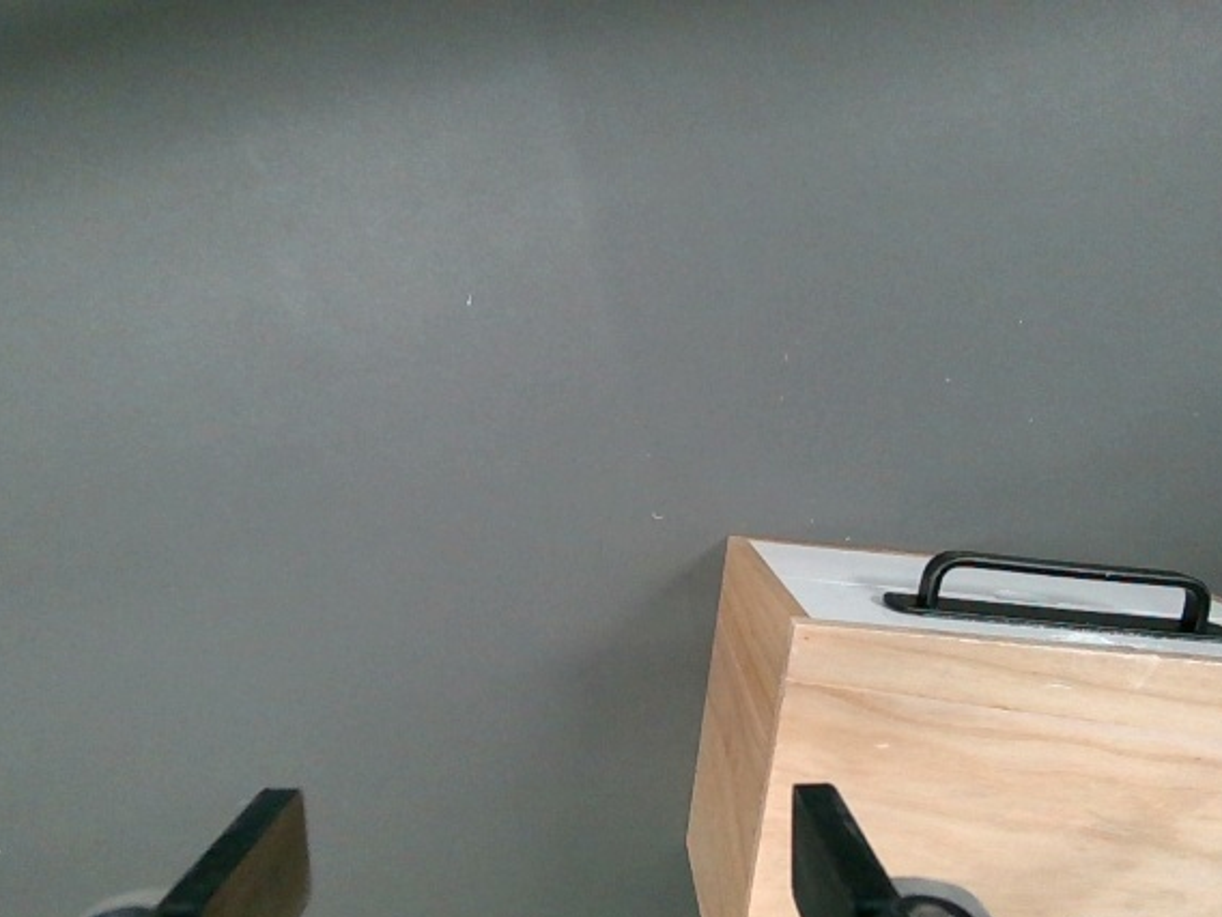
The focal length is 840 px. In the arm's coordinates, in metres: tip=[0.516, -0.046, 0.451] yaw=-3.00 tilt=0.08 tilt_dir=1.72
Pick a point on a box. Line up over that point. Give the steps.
Box: pixel (1083, 776)
Spot straight below the gripper: (590, 505)
Error right in the image ≈ 0.260 m
Error up in the image ≈ -0.120 m
Image right, in the arm's axes = (cos(yaw), sin(yaw)) = (cos(-3.00), sin(-3.00)) = (-0.990, -0.141)
Image up, in the arm's axes = (-sin(yaw), cos(yaw)) = (0.141, -0.990)
Move = error right · image right + error up · image up = 0.260 · (-0.990, -0.141) + (-0.120) · (0.141, -0.990) = (-0.274, 0.082) m
Goal = tip + move = (0.516, -0.046) + (-0.274, 0.082) = (0.242, 0.036) m
Length of the move = √((-0.274)² + 0.082²) = 0.286 m
Lined up already (within 0.02 m)? 0.286 ≥ 0.02, so no
